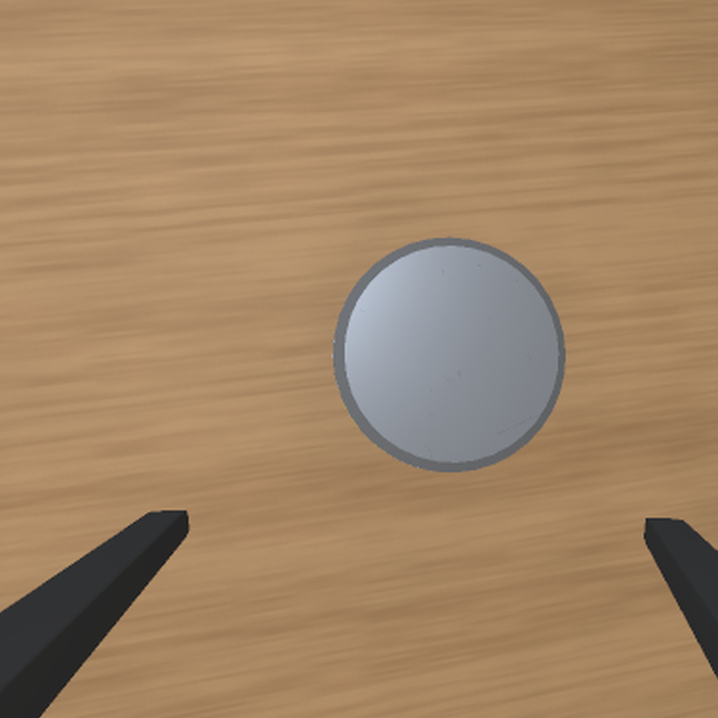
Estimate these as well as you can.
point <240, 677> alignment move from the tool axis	7.8 cm to the left, then 12.6 cm down
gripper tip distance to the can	13.4 cm
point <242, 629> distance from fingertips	18.3 cm
